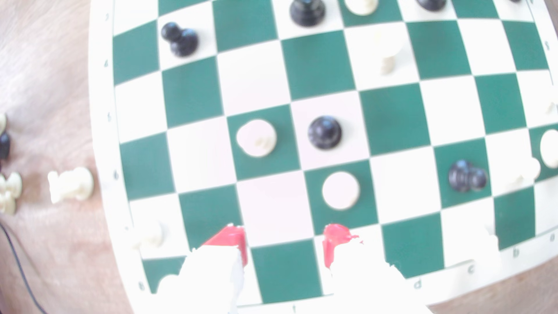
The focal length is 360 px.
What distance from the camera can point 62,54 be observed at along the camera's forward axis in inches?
8.21

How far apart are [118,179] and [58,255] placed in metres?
0.097

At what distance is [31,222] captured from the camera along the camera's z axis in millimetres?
216

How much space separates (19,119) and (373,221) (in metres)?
0.291

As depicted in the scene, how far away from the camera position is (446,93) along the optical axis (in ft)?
0.617

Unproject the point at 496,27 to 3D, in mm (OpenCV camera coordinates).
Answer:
(134, -91, 183)

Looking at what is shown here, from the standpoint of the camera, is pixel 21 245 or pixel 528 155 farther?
pixel 21 245

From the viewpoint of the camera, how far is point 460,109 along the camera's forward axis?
188mm

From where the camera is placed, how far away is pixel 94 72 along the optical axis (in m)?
0.205

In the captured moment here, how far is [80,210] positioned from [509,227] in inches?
11.37

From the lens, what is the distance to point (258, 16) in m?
0.196

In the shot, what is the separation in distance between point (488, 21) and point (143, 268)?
27.7 cm

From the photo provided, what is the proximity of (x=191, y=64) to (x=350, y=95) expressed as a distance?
9.4 centimetres

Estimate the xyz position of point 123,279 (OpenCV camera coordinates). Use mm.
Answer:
(-114, 78, 206)

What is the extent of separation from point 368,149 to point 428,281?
8.7cm

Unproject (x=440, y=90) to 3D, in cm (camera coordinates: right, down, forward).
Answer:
(8.5, -4.3, 18.8)

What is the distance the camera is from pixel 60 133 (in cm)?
21.1

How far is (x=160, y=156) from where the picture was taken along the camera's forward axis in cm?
20.2

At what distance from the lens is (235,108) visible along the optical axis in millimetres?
198
